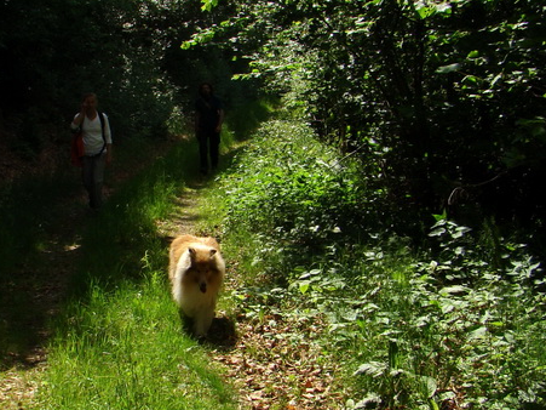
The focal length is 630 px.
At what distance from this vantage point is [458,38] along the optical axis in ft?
15.6

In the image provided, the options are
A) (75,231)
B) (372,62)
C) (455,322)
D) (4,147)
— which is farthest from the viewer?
(4,147)

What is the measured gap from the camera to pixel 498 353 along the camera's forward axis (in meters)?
4.38

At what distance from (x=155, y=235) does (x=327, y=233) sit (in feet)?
9.60

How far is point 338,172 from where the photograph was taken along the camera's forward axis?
9.80 meters

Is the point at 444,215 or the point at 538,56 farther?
the point at 444,215

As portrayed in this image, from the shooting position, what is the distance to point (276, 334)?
245 inches

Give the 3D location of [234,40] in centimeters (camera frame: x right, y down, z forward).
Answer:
(-61, -247, 969)

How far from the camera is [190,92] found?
26.5 metres

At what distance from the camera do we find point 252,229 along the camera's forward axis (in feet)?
29.5

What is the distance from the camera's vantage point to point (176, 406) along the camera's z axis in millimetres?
4570

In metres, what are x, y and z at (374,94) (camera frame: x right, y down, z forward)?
(1.25, -1.40, 8.43)

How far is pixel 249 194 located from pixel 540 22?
18.3 ft

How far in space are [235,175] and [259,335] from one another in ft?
21.7

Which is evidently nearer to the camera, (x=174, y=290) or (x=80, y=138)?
(x=174, y=290)

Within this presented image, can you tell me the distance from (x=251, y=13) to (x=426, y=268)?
15.1 ft

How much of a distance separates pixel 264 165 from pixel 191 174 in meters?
3.48

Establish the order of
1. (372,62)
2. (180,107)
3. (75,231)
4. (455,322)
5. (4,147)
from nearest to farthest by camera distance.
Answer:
(455,322)
(372,62)
(75,231)
(4,147)
(180,107)

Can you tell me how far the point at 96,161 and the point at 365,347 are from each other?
253 inches

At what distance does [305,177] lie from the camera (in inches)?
383

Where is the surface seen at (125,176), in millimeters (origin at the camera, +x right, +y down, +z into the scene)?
(-3428, -668, 14355)

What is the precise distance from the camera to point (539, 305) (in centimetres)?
513
